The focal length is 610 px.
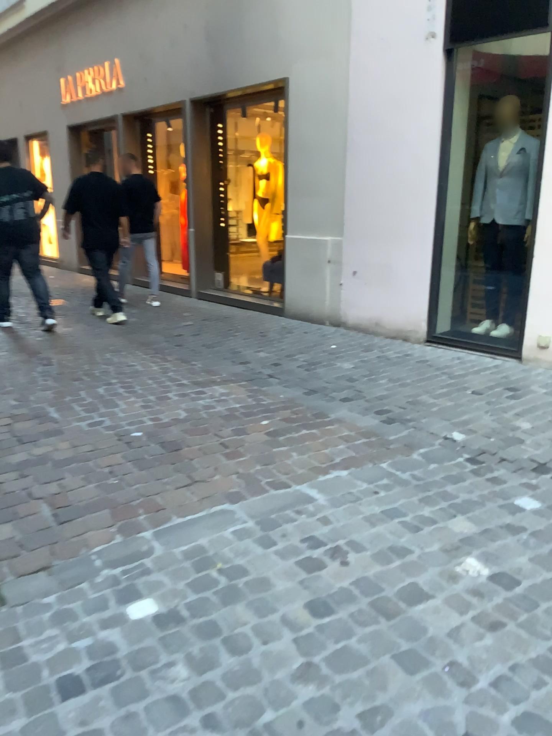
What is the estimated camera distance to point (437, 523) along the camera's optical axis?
2350 mm

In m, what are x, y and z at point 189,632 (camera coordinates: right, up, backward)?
(-0.24, -0.78, -1.75)

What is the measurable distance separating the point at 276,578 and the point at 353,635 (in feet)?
1.15

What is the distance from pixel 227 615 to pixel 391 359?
325cm

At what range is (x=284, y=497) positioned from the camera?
2.53 meters

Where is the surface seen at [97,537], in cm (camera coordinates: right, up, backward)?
(-65, -65, -224)

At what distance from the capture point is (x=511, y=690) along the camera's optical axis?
60.6 inches

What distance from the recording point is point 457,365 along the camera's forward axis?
4637 millimetres

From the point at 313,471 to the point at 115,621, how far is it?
3.98 feet

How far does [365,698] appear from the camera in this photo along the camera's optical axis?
4.94ft

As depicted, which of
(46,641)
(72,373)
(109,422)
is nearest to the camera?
(46,641)

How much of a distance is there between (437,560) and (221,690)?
0.91m

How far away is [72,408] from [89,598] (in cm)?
187

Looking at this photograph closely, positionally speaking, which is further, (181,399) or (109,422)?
(181,399)

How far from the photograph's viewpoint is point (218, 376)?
4289 mm

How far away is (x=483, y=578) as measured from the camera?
2008 millimetres

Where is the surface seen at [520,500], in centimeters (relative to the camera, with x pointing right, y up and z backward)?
(103, -59, -255)

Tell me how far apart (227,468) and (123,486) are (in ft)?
1.54

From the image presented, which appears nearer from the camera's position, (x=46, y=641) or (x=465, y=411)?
(x=46, y=641)

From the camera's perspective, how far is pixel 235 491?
258 cm

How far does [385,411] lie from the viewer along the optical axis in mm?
3627

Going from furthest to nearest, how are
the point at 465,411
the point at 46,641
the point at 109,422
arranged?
the point at 465,411, the point at 109,422, the point at 46,641
